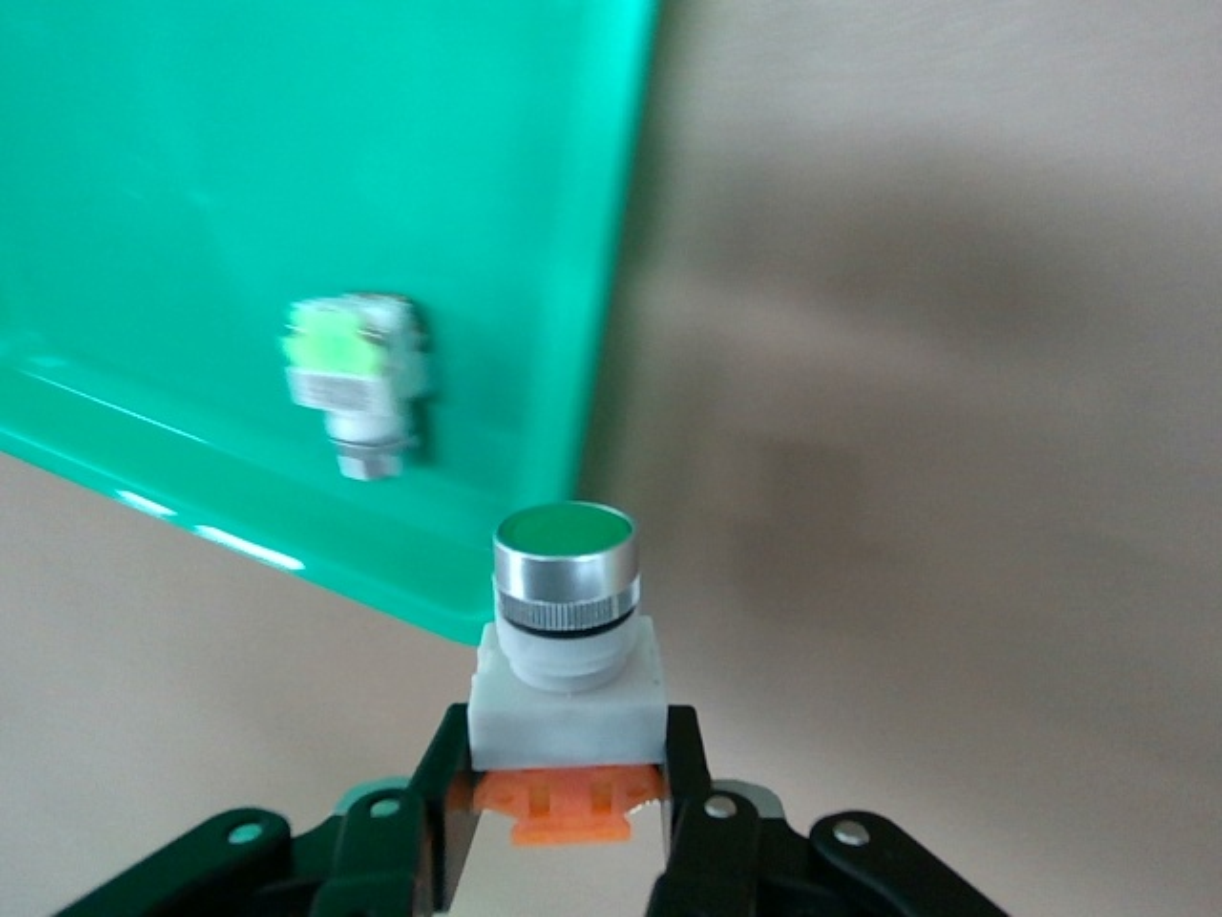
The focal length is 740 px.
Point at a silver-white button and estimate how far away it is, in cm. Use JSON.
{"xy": [568, 650], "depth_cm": 13.4}
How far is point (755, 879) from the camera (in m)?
0.097
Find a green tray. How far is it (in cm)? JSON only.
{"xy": [230, 151], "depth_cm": 25.3}
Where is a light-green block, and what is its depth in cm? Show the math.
Pixel: (356, 365)
Opposite edges: (357, 295), (357, 478)
Span in pixels = 478 - 295 = 183 px
Real span ≈ 6.4 cm
Distance = focal length · real span / span in pixels = 740 · 6.4 / 183 = 25.9 cm
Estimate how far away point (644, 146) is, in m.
0.207
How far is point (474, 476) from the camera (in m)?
0.280
